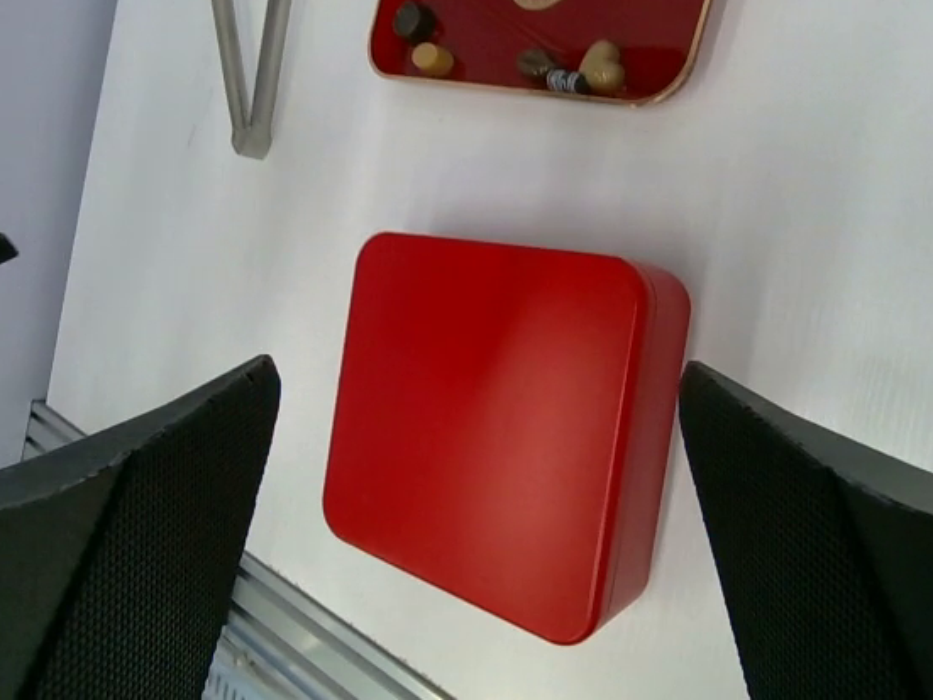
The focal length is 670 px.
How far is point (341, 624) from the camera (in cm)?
46.9
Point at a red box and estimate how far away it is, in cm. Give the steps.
Position in the image: (503, 427)
Edges: (475, 604), (529, 248)
Span in the image = √((529 − 475)² + (604 − 248)²) = 360 px
True span ≈ 17.9 cm
Distance from the camera = focal length × true span / span in the image = 670 × 17.9 / 360 = 33.3 cm
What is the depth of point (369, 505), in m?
0.372
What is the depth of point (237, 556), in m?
0.126
